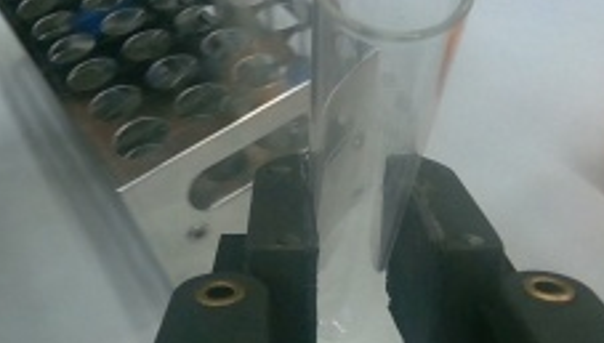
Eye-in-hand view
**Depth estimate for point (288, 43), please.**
21.3 centimetres

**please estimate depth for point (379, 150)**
7.6 centimetres

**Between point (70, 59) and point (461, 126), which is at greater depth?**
Point (461, 126)

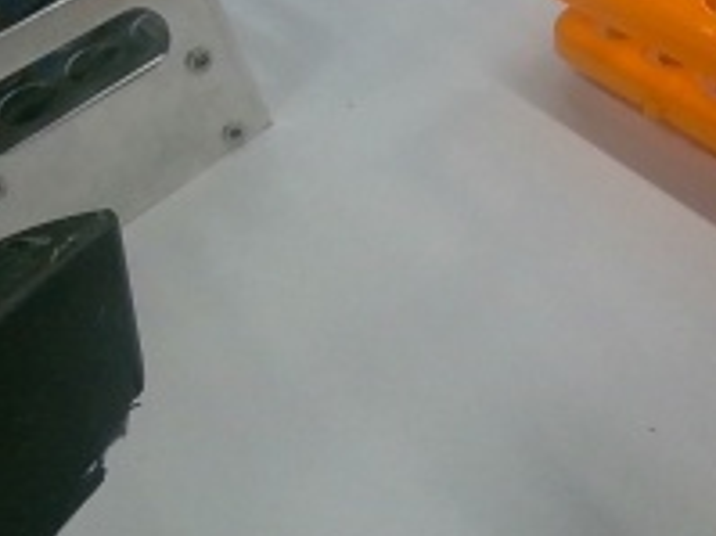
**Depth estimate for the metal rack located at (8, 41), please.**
21.6 centimetres

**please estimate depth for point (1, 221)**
24.3 centimetres

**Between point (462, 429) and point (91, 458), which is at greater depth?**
Point (462, 429)

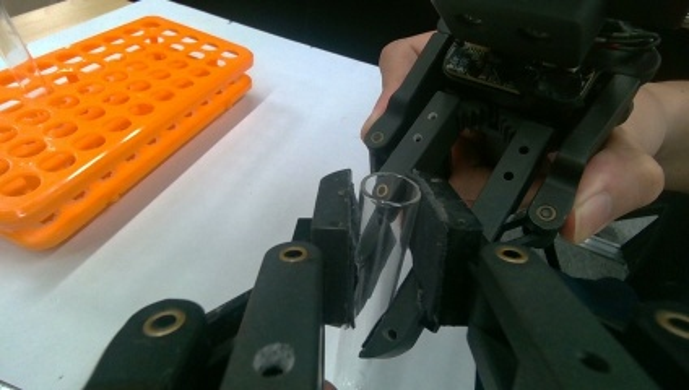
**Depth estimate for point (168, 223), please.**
25.2 centimetres

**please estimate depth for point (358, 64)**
46.1 centimetres

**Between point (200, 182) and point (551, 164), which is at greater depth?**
Point (200, 182)

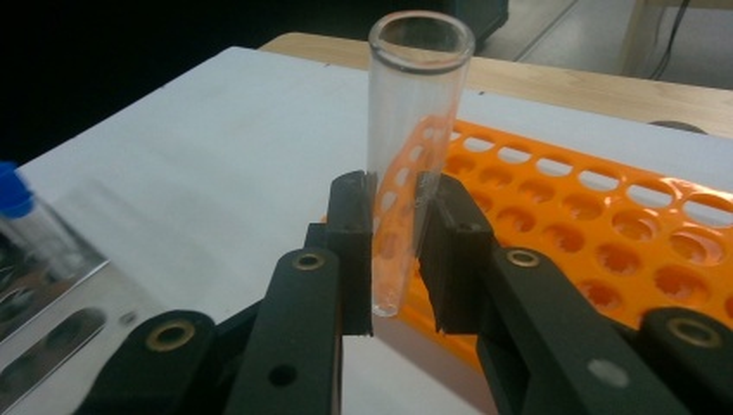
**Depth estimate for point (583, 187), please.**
18.8 centimetres

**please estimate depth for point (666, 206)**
17.2 centimetres

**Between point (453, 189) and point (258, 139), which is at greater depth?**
Point (258, 139)

